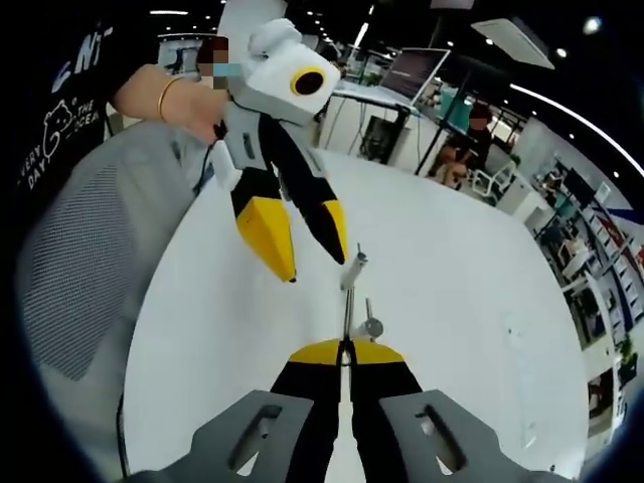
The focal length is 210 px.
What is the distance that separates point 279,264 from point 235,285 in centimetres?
14.8

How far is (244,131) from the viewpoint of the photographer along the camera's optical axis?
0.117 meters

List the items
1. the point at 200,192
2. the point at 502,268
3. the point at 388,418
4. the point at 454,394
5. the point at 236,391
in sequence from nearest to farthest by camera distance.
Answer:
the point at 388,418 → the point at 236,391 → the point at 454,394 → the point at 200,192 → the point at 502,268

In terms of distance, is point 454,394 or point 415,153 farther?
point 415,153

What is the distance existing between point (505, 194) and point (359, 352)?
3.712 m

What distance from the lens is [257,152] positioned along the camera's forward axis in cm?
11.9

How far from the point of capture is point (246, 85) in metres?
0.102

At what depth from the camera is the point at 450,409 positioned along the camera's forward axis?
0.141 ft

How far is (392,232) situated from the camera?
0.363m

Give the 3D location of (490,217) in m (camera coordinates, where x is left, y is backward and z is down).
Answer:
(-0.524, -0.575, -0.095)

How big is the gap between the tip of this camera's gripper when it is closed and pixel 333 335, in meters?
0.102

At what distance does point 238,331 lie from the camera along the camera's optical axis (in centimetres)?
19.4

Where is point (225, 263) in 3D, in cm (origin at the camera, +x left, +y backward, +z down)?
(13.6, -24.2, 2.1)

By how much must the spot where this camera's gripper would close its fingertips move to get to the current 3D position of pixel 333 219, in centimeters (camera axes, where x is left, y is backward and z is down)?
(0.5, -2.3, -8.0)

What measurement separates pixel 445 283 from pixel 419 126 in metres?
1.904

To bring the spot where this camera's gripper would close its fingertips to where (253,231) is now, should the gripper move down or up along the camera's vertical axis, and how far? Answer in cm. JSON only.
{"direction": "up", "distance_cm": 6.9}

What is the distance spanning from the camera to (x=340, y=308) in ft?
0.804

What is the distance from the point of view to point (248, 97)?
0.112m

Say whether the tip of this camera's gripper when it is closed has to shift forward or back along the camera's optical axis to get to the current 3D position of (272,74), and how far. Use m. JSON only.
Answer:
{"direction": "back", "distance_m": 0.022}

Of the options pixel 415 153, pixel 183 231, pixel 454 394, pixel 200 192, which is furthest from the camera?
pixel 415 153

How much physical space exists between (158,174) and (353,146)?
1815mm

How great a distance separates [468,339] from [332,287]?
0.224 m

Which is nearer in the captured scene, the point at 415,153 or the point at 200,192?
the point at 200,192

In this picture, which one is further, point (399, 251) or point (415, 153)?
point (415, 153)

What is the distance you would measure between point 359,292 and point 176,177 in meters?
0.337

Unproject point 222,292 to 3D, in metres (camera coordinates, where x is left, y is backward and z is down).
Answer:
(0.128, -0.216, 0.053)

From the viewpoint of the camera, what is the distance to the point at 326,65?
11.6 centimetres
